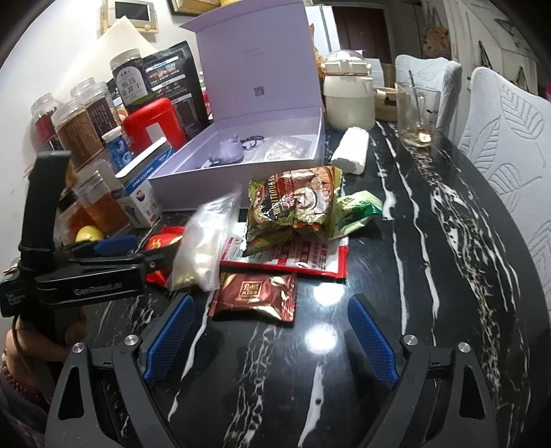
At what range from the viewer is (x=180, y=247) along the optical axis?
6.43 inches

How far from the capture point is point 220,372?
0.124 m

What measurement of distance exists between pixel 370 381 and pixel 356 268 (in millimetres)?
90

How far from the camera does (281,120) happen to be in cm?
35.8

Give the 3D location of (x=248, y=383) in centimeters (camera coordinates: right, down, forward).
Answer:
(-1.5, 9.9, 11.6)

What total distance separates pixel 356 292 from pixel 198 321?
0.128m

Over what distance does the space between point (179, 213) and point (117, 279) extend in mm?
179

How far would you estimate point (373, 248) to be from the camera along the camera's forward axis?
17.1cm

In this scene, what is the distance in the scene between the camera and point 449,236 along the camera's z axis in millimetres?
156

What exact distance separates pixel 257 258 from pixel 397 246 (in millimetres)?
126

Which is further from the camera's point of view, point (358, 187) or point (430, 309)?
point (358, 187)

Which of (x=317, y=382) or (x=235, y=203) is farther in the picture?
(x=235, y=203)

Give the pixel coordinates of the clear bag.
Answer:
(206, 241)

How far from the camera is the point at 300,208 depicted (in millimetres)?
155

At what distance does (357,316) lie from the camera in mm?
100

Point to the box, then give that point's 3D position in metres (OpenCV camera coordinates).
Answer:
(238, 157), at (-0.054, -0.127, 0.327)

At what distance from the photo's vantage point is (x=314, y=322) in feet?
0.458

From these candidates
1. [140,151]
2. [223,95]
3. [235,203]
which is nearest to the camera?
[235,203]

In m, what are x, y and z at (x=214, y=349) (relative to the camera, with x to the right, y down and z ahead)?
(-0.043, 0.085, 0.137)
